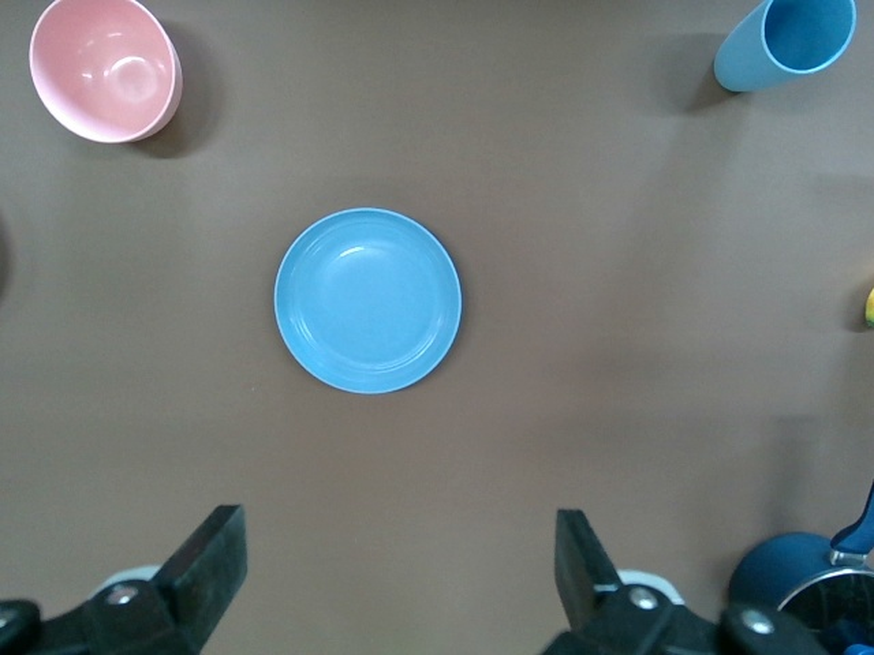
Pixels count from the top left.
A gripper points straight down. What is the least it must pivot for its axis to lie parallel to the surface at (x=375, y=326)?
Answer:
about 88°
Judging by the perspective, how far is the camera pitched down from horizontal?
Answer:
about 81°
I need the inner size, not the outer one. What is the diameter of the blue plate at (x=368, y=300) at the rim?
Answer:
about 18.6 centimetres
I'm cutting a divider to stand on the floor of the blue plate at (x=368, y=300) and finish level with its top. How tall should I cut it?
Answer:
about 1.4 centimetres
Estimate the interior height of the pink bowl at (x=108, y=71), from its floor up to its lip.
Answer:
about 4.3 centimetres
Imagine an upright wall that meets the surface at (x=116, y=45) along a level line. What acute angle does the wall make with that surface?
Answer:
about 67°
